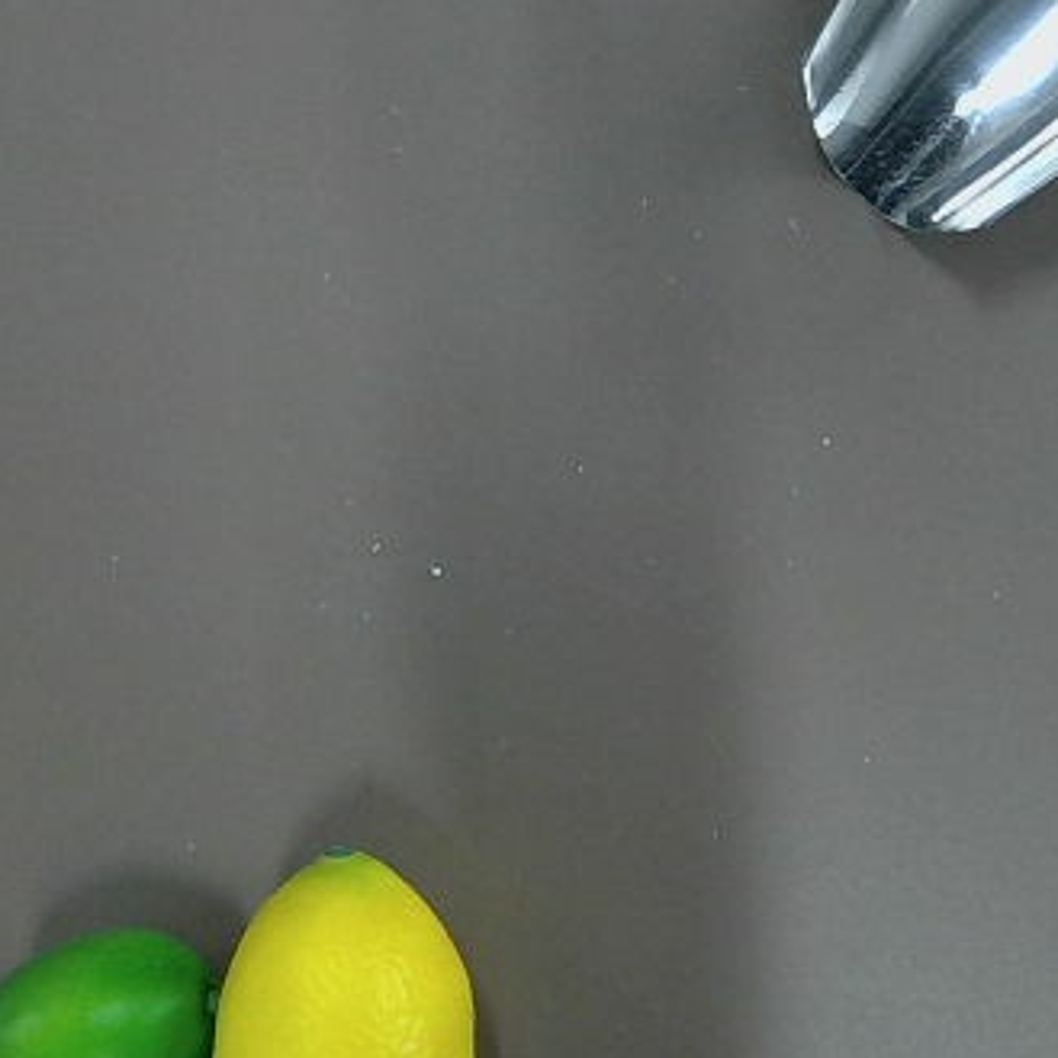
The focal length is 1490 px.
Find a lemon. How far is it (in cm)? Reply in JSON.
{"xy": [348, 995], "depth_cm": 36.8}
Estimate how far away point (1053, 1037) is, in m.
0.392
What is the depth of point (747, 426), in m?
0.426
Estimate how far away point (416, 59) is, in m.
0.456
